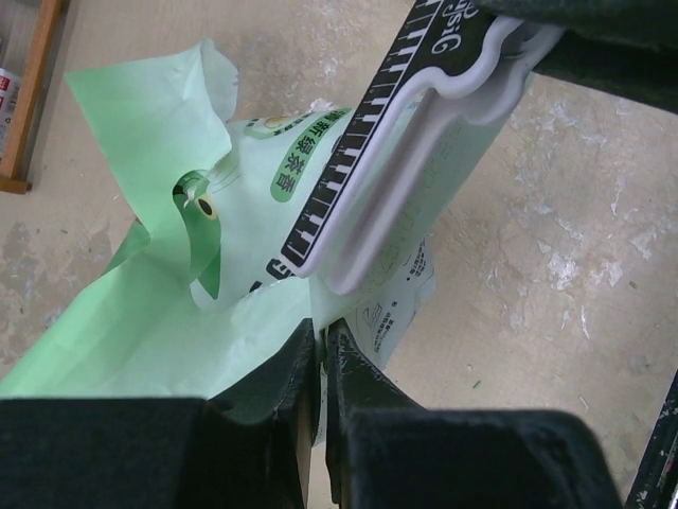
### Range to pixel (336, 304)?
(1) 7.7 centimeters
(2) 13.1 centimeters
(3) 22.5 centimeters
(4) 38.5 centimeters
(2) 13.1 centimeters

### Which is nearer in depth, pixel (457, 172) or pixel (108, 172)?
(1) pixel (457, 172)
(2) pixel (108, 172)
(1) pixel (457, 172)

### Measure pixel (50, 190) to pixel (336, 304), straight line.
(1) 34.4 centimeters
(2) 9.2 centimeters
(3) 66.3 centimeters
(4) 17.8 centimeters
(1) 34.4 centimeters

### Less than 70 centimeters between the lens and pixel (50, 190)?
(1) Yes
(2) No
(1) Yes

